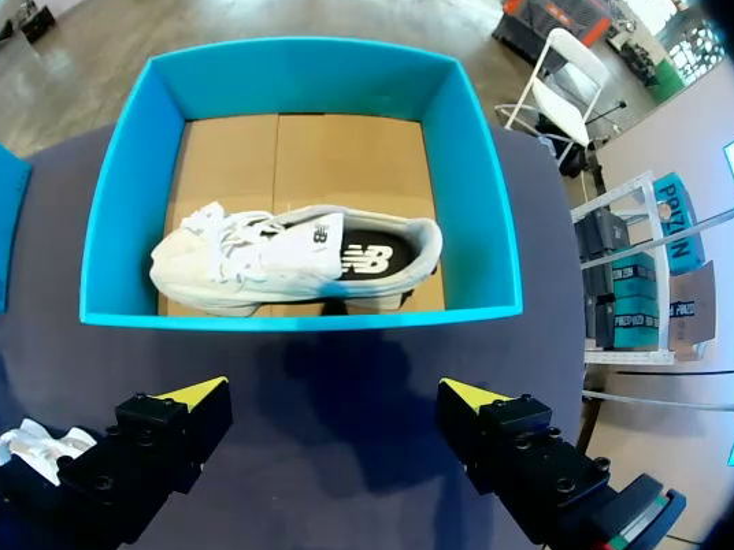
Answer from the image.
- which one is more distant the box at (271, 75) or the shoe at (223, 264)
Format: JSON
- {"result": "box"}
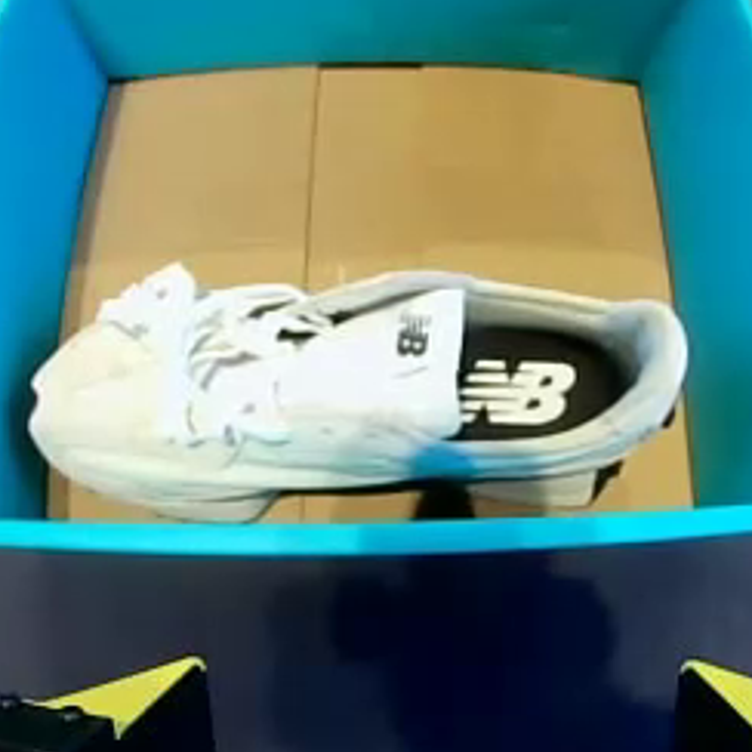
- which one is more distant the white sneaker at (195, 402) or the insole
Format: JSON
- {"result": "insole"}
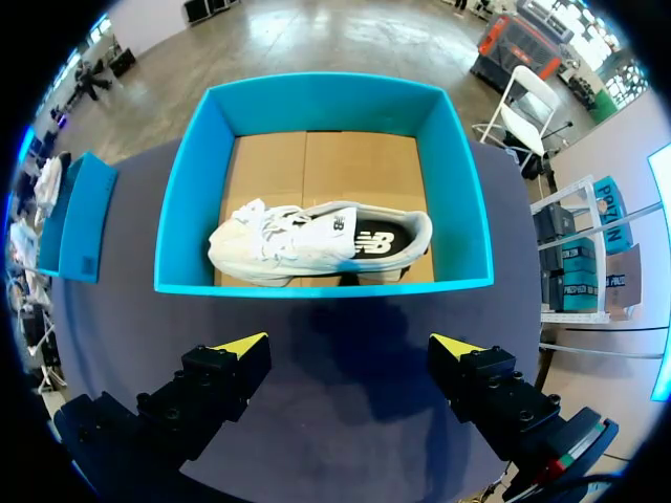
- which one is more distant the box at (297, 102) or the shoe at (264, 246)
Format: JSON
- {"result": "box"}
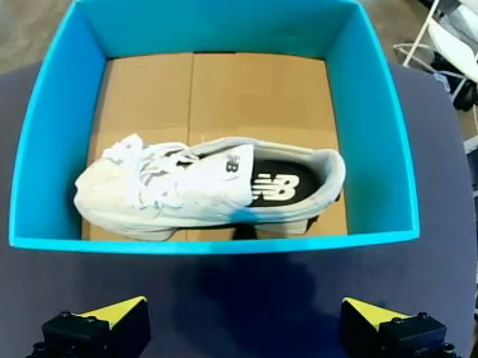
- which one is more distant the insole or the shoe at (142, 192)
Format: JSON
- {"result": "insole"}
